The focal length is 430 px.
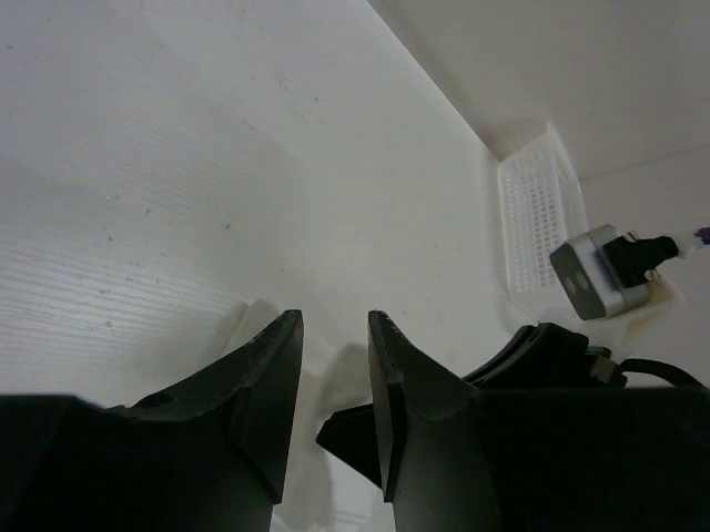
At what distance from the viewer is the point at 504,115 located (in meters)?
0.738

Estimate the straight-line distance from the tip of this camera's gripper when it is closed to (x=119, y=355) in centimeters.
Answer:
13.9

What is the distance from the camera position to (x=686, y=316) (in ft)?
2.390

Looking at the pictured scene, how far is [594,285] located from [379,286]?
239mm

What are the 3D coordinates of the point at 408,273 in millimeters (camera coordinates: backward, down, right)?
(-473, 1, 68)

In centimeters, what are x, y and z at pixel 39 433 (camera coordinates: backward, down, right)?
(-3.2, 1.2, -2.3)

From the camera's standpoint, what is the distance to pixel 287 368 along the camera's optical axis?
0.127m

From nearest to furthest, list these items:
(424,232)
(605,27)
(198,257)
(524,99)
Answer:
(198,257), (424,232), (605,27), (524,99)

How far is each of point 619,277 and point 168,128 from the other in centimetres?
26.6

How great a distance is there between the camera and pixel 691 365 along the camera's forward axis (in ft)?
2.318

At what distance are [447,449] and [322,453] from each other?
298 millimetres

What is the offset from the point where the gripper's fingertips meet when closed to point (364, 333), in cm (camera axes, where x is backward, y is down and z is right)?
(-24.1, 3.8, 2.1)

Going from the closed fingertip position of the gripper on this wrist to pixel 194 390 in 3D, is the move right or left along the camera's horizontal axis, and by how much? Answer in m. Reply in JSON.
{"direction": "left", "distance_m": 0.024}

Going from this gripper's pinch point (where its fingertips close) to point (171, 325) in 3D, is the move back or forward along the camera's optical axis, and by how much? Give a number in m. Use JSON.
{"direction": "forward", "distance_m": 0.099}

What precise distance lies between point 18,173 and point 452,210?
499 mm

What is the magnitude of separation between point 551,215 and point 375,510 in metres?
0.530

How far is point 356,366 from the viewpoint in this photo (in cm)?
36.4

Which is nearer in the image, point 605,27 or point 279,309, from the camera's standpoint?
point 279,309

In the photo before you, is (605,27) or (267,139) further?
(605,27)

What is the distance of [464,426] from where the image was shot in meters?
0.042

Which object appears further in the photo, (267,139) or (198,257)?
(267,139)

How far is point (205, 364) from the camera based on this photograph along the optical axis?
26.2cm

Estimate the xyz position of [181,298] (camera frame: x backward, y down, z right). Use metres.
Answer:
(-0.257, 0.016, -0.099)

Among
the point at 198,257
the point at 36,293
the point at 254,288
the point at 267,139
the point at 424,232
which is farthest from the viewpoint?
the point at 424,232

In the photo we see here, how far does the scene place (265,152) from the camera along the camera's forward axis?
33.6 cm

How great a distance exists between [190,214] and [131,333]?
0.271 feet

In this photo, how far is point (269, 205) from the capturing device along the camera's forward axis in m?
0.327
